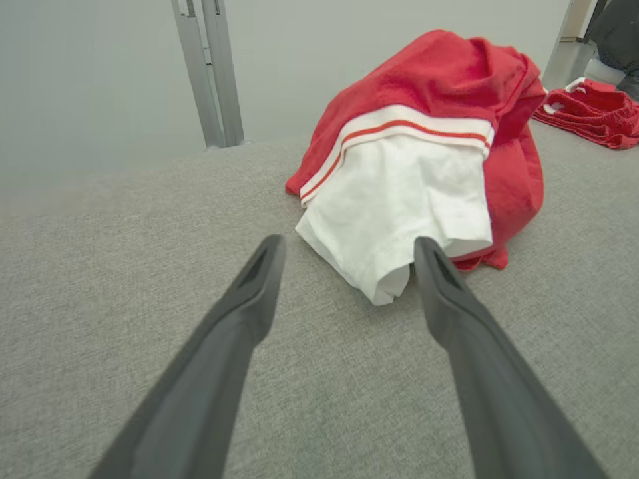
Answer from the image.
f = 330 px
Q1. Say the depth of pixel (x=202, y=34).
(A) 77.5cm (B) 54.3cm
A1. B

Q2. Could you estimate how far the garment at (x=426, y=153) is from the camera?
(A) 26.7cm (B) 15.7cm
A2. B

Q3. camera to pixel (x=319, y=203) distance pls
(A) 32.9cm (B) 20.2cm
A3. B

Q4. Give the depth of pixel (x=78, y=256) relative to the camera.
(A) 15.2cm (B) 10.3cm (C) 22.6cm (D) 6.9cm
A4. C

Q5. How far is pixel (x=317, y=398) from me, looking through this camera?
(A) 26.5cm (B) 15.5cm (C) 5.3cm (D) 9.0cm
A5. B

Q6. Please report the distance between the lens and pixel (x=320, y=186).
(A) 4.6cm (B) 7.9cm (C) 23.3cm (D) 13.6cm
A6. C

